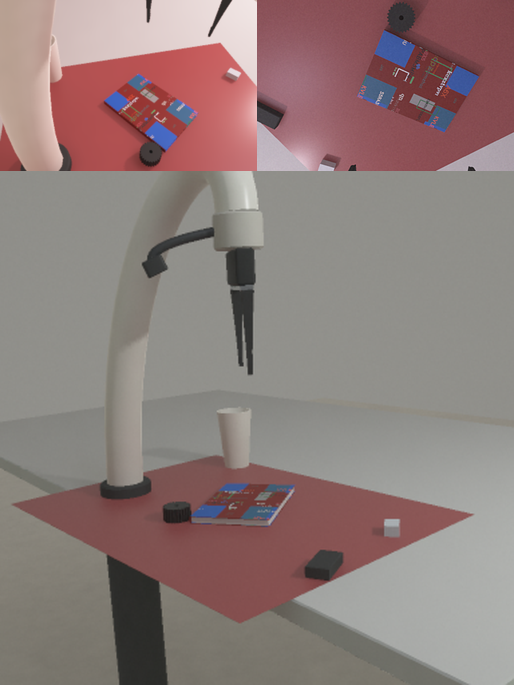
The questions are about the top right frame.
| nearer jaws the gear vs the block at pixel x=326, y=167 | gear |
